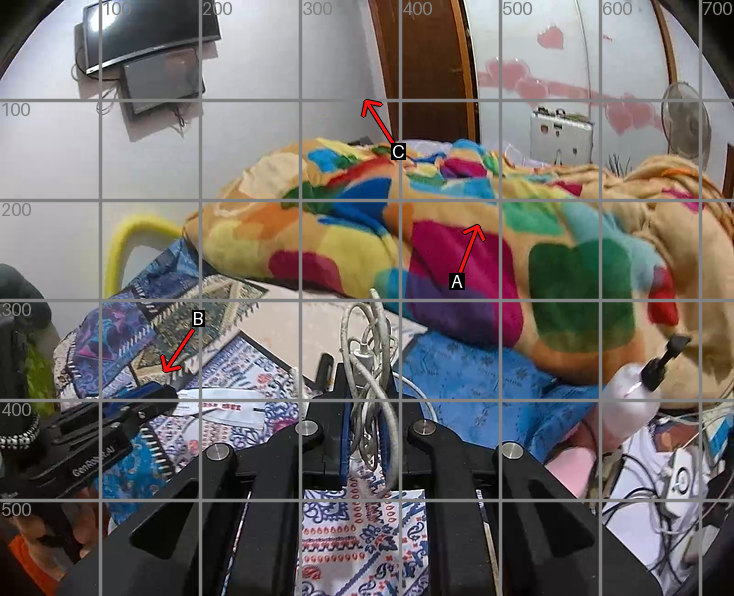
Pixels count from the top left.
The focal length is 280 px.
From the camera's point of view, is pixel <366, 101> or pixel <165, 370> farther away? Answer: Pixel <366, 101>
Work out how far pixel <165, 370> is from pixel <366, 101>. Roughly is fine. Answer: Approx. 2.68 metres
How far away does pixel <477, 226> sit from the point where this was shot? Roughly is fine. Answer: Approx. 0.32 metres
